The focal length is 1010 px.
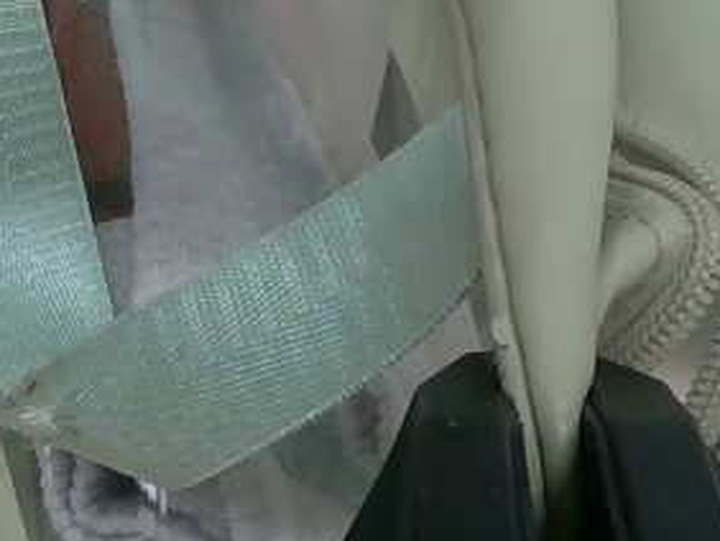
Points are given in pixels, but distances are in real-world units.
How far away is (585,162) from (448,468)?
3.6 centimetres

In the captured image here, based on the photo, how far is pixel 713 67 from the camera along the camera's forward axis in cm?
11.6

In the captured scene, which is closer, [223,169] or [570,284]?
[570,284]

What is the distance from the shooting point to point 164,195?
186 millimetres

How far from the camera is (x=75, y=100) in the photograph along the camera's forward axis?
193 millimetres

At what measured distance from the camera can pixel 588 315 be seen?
0.287 ft

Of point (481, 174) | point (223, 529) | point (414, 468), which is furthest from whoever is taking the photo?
point (223, 529)

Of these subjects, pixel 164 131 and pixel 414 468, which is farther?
pixel 164 131

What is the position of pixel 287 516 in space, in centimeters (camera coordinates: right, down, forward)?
(-1.2, 4.0, 16.4)

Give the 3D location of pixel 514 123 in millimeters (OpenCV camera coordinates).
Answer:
(14, -14, 94)

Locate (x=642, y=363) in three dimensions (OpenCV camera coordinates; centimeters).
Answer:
(2.9, 0.9, 10.0)

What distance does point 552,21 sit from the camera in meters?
0.098

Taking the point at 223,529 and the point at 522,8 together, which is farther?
the point at 223,529

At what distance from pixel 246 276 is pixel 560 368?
1.67 inches

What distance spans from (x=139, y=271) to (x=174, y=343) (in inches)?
2.36

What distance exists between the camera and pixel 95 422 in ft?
0.410

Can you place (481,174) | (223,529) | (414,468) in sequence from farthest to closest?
(223,529) > (481,174) > (414,468)

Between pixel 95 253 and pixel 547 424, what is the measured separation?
0.321 feet

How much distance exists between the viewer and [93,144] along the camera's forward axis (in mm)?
191

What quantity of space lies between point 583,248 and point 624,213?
0.63 inches

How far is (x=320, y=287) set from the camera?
10.9 cm

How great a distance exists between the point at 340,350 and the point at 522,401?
3.3 centimetres

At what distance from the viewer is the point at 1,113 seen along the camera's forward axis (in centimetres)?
17.2
